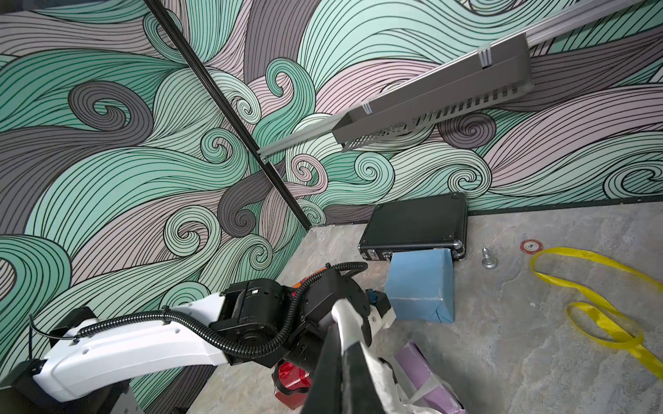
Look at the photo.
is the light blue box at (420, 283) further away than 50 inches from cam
No
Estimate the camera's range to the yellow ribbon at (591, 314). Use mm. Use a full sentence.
The camera sees the yellow ribbon at (591, 314) at a depth of 400 millimetres.
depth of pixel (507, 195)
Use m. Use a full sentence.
The distance from the camera to pixel (507, 195) is 0.640 metres.
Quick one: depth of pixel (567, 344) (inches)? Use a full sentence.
The distance from the camera to pixel (567, 344) is 15.3 inches.
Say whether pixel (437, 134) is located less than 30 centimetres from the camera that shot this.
No
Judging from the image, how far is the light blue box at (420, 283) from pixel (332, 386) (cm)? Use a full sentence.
The distance of the light blue box at (420, 283) from pixel (332, 386) is about 48.9 centimetres.
